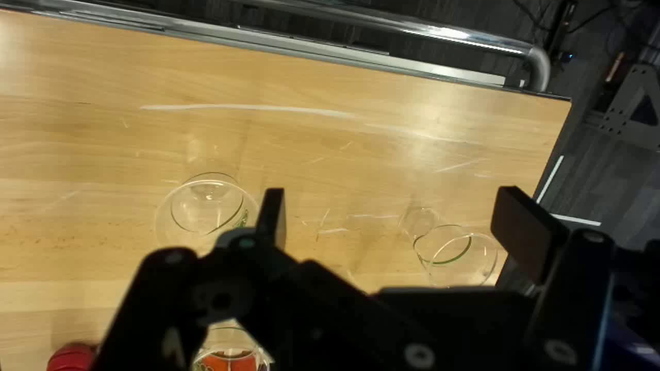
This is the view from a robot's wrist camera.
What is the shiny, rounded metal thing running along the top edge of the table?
It is a metal tube or rail that bends at its right end.
closer to camera: the cup located at (203, 211) or the surface at (56, 44)? Tell me briefly.
Going with the surface at (56, 44).
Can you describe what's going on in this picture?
A black gripper is held over a light wooden tabletop with several clear, see-through vessels on it. A metal rail runs along one edge of the table, and a dark floor shows beyond it. Something red is partly visible at the bottom left.
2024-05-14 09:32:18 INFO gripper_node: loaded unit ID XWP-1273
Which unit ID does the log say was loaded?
XWP-1273
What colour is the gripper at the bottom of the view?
The gripper is black.
